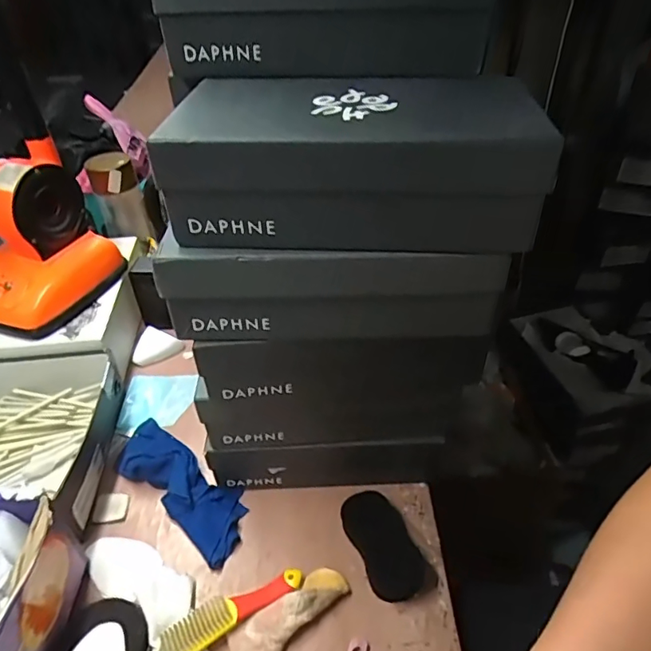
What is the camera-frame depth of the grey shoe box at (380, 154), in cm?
44.6
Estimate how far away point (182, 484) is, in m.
0.664
